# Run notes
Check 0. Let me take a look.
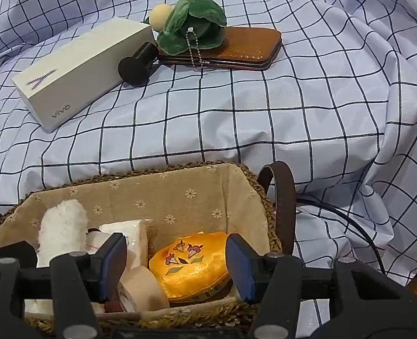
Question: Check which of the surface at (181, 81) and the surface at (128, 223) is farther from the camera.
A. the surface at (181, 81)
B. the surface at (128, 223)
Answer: A

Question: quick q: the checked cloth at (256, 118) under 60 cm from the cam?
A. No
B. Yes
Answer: B

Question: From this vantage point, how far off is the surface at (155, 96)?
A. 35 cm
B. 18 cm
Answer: A

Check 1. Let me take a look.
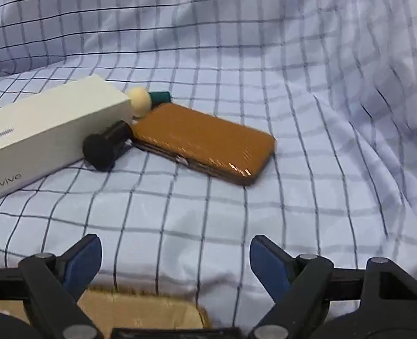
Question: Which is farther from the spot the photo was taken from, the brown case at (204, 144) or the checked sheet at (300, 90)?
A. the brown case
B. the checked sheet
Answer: B

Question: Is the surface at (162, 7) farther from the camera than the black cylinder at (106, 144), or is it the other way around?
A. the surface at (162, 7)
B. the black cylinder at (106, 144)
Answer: A

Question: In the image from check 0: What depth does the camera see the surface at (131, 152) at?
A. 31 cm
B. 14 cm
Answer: A

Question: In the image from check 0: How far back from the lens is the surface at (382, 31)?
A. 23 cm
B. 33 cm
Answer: B

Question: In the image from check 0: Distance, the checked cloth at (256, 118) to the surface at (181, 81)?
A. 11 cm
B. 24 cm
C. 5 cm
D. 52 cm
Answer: A

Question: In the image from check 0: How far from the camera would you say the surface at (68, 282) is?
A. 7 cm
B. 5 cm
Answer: A

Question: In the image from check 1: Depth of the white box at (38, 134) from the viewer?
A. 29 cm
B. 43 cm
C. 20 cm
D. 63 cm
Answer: A

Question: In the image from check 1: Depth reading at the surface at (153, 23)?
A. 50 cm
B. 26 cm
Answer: A

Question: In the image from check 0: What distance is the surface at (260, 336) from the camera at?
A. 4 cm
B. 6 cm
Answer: B

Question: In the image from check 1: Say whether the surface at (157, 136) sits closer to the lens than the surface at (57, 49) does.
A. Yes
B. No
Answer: A

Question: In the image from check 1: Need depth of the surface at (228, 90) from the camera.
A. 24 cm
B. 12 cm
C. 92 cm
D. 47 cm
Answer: D

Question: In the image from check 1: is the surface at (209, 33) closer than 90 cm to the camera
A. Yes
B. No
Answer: A

